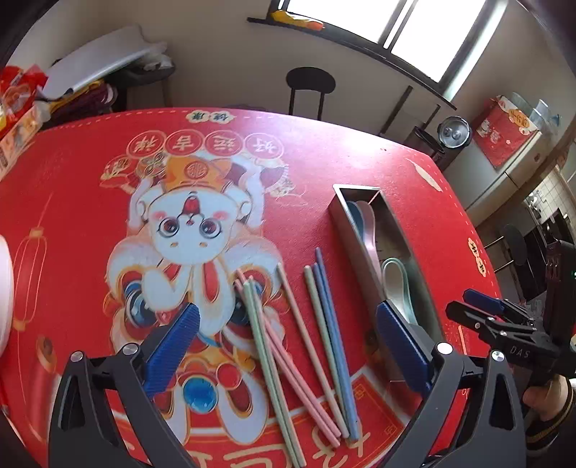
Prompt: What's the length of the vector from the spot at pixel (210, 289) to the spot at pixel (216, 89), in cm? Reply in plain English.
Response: The spot at pixel (210, 289) and the spot at pixel (216, 89) are 111cm apart.

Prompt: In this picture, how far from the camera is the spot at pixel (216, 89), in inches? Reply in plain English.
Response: From the viewpoint of this photo, the spot at pixel (216, 89) is 36in away.

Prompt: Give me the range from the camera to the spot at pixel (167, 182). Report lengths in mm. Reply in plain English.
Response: The camera sees the spot at pixel (167, 182) at a depth of 282mm.

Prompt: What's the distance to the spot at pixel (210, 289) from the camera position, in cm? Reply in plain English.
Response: The spot at pixel (210, 289) has a depth from the camera of 23cm.

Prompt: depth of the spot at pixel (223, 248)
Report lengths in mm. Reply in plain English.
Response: The camera sees the spot at pixel (223, 248) at a depth of 256mm.

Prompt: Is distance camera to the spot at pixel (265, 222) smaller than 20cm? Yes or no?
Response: No

